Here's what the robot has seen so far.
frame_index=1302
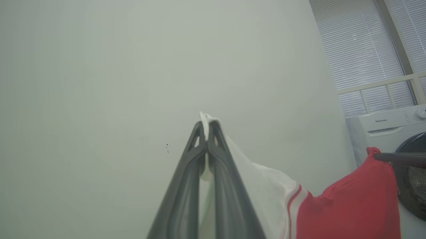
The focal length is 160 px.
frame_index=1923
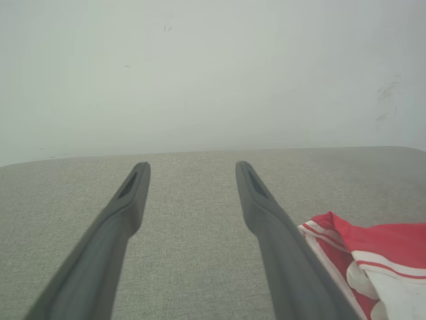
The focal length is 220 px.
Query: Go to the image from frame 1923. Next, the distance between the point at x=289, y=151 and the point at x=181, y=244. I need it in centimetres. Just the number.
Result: 36.1
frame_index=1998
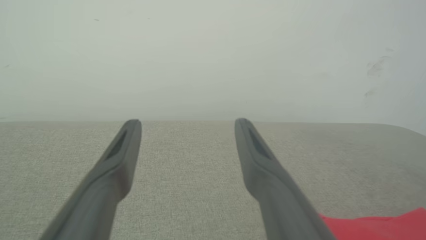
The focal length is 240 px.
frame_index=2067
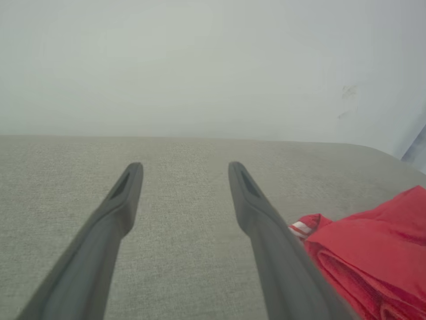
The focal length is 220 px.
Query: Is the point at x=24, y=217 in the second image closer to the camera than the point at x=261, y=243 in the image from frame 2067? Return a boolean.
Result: False
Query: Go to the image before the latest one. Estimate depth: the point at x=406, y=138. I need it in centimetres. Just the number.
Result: 55.2
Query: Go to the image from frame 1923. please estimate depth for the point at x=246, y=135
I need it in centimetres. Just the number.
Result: 70.7
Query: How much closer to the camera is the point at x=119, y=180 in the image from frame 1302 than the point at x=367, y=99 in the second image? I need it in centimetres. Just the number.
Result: 22.2
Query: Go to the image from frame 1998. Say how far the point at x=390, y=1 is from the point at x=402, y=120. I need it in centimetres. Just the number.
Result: 48.1
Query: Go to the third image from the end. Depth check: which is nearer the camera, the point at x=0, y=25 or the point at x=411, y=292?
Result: point at x=411, y=292
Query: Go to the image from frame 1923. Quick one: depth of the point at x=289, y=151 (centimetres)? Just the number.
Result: 52.0
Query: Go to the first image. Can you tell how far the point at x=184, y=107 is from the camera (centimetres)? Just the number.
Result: 64.1
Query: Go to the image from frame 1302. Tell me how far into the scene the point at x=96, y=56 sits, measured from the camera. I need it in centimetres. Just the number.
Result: 58.4
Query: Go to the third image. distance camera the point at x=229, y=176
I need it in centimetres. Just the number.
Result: 33.5
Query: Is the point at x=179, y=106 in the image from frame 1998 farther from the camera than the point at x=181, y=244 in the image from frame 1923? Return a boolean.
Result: True
